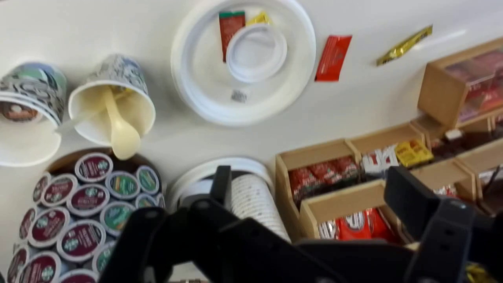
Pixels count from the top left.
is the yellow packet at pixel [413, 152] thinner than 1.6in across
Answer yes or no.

no

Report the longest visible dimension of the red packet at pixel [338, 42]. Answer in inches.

About 3.0in.

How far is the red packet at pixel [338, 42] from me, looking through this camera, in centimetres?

46.8cm.

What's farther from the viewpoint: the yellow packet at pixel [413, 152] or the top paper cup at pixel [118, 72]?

That would be the yellow packet.

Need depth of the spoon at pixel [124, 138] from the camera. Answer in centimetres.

Roughly 33.6cm from the viewpoint.

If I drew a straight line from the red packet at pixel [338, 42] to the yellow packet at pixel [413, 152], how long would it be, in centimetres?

I get 28.8cm.

